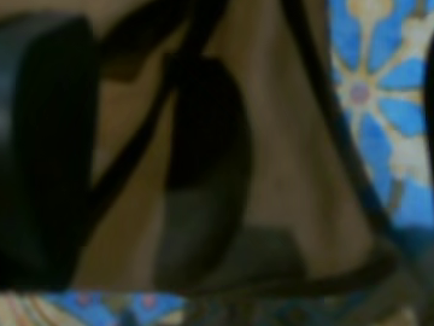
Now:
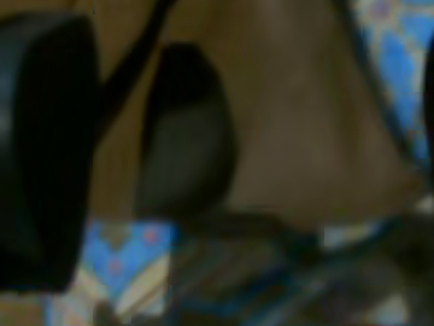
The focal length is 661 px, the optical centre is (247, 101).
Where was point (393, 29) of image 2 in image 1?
[372, 111]
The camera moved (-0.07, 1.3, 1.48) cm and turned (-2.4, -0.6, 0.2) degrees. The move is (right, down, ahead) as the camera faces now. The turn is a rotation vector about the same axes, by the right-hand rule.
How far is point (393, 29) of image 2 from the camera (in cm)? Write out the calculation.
In image 1: (372, 111)
Lens distortion: small
Corrected for the turn = (372, 111) rotated by (2.4, 0.6, -0.2) degrees = (379, 83)
Parallax in y = 83 - 29 = 54 px
Pixels from centre = 83 - 101 = -18 px
Depth = (focal length * move down - pixels from centre * move ahead) / parallax = (661 * 1.3 - (-18) * 1.48) / 54 = (859.3 - (-26.64)) / 54 = 885.94 / 54 = 16.4 cm
